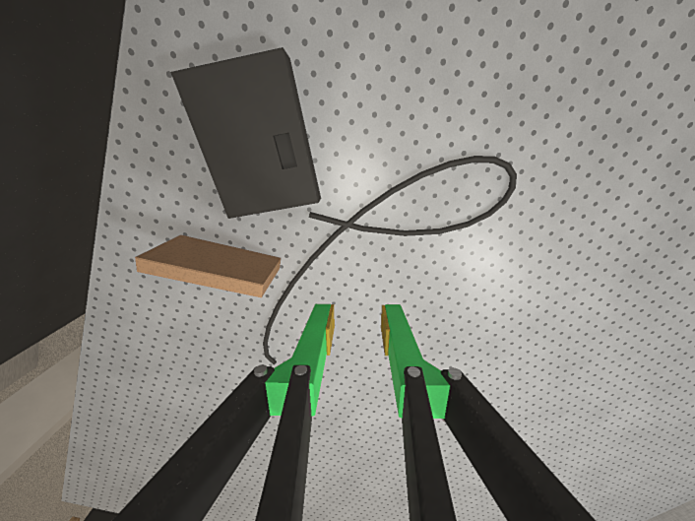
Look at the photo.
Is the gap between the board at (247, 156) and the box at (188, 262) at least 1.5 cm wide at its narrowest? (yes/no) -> Yes.
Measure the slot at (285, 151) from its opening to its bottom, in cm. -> 0.4
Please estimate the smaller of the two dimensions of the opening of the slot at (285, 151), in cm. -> 1.1
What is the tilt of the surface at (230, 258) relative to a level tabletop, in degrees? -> 90
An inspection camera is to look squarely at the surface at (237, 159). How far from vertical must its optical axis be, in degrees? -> 0
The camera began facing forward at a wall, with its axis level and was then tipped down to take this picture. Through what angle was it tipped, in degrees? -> 66
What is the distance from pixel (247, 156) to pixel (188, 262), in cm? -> 9.0
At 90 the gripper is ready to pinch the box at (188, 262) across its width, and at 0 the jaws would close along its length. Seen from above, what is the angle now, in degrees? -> 14
